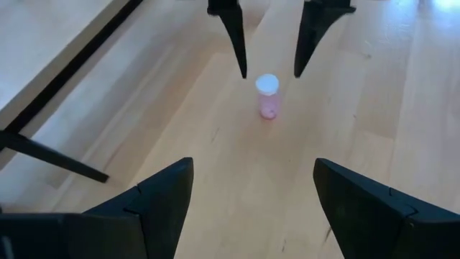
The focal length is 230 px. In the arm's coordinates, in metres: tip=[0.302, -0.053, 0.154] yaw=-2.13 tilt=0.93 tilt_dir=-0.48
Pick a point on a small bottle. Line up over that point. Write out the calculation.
Small bottle: at (267, 83)
Going straight down, the gripper lands at: (259, 234)
Gap right in the image ≈ 0.022 m
Gap up in the image ≈ 0.148 m
Image right, in the arm's axes = (cos(yaw), sin(yaw)) = (cos(-2.13), sin(-2.13)) = (-0.531, -0.848)
Image up, in the arm's axes = (-sin(yaw), cos(yaw)) = (0.848, -0.531)
Move = gap right × image right + gap up × image up = 0.022 × (-0.531, -0.848) + 0.148 × (0.848, -0.531) = (0.114, -0.097) m
Target = tip + move = (0.302, -0.053) + (0.114, -0.097) = (0.416, -0.150) m
Length of the move = √(0.114² + (-0.097)²) = 0.150 m
Lined up to begin with (within 0.02 m)? 0.150 ≥ 0.02, so no
